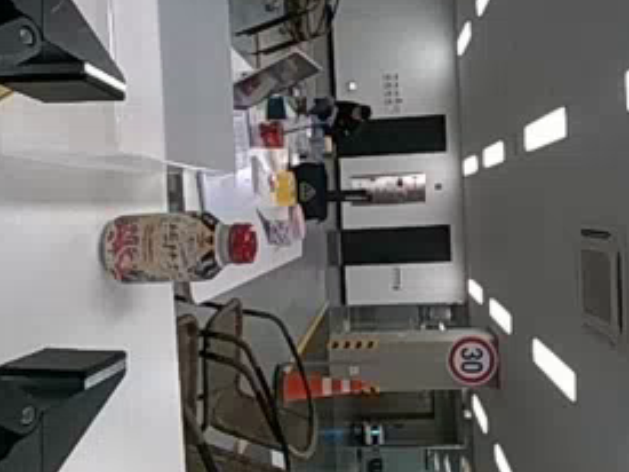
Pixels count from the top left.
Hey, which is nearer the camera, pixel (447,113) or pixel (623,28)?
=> pixel (623,28)
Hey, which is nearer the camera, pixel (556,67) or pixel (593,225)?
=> pixel (593,225)
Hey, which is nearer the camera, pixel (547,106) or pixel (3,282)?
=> pixel (3,282)
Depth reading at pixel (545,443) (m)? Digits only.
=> 4.68
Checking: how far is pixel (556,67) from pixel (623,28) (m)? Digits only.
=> 1.07
